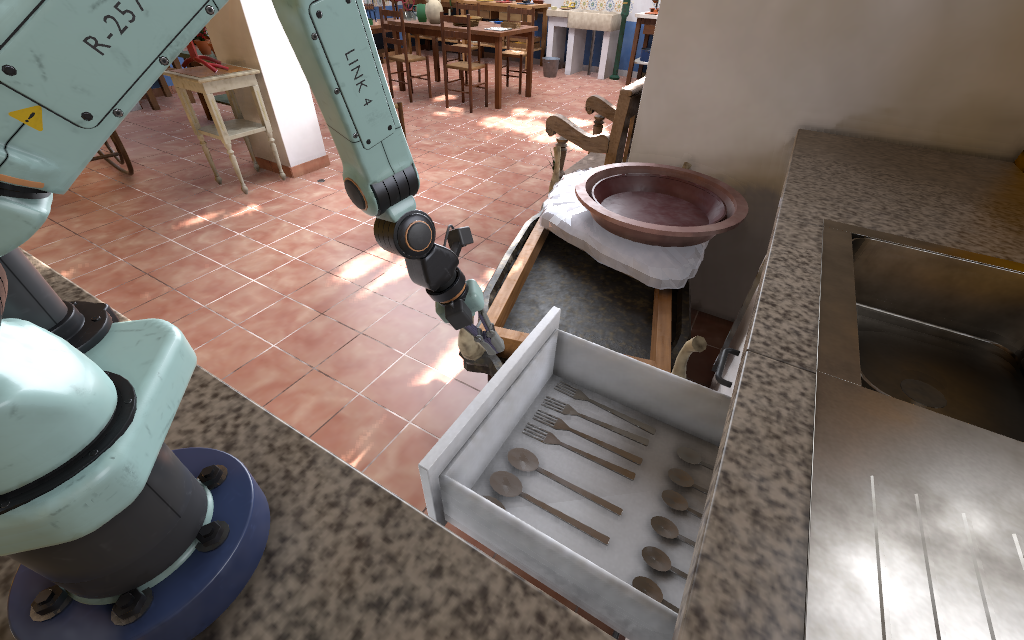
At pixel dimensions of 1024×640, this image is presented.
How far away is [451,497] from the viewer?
54.8cm

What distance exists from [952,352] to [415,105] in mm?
5345

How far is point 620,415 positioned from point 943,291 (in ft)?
2.500

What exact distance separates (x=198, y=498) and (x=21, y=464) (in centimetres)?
14.6

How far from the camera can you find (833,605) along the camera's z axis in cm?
37.2

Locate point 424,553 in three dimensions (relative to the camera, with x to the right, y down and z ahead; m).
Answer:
(-0.082, 0.218, 0.398)

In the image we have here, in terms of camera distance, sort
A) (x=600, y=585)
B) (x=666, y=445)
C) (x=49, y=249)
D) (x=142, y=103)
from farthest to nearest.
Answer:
(x=142, y=103) > (x=49, y=249) > (x=666, y=445) > (x=600, y=585)

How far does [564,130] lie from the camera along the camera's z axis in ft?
6.998

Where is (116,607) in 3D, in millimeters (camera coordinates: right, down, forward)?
(-290, 211, 312)

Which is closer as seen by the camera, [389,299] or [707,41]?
[707,41]

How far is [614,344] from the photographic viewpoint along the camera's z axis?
129.1 cm

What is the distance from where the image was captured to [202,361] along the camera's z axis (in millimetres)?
1785

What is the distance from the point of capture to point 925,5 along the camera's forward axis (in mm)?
1242

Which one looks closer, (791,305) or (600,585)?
(600,585)

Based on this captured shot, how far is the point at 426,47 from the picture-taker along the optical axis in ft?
26.774

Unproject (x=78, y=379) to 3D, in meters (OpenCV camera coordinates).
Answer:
(-0.267, 0.037, 0.262)

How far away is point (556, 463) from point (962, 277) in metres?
0.918

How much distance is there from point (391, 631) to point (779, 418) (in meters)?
0.488

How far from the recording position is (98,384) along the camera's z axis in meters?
0.274

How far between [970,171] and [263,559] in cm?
190.3

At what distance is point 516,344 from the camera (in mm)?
1183

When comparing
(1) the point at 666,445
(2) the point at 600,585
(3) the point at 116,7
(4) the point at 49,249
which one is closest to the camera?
(3) the point at 116,7

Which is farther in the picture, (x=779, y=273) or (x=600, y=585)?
(x=779, y=273)
